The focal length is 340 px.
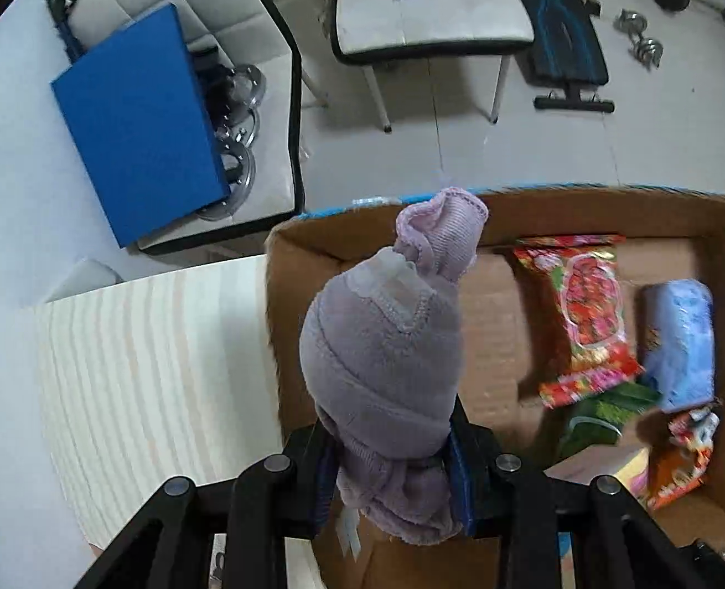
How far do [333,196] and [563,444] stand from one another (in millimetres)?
881

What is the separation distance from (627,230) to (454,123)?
85.9 cm

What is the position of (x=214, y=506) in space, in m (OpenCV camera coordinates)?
(-0.035, 0.047, 0.061)

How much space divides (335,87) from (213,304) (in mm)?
961

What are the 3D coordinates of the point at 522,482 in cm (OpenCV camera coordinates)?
(3.4, 4.1, 6.0)

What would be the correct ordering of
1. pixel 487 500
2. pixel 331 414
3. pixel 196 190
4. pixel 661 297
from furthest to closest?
pixel 196 190
pixel 661 297
pixel 331 414
pixel 487 500

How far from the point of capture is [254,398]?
25.6cm

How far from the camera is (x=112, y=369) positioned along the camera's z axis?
0.947ft

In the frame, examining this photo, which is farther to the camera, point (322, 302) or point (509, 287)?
point (509, 287)

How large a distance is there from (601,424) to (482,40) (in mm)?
677

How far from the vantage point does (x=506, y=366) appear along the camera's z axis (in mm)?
212

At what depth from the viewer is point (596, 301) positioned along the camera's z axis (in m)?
0.174

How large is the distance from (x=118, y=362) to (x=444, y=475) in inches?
13.69

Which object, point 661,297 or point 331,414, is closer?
point 331,414

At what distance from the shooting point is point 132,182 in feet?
1.668

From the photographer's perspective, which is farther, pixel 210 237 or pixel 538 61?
pixel 538 61

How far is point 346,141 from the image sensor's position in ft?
3.099

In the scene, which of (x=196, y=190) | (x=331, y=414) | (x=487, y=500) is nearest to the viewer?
(x=487, y=500)

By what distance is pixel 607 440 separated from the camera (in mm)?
161

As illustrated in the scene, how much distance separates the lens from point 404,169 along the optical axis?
2.999 ft

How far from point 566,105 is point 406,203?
41.66 inches

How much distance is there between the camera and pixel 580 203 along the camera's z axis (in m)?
0.125

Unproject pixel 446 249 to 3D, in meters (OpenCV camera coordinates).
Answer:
(0.019, -0.010, 0.075)
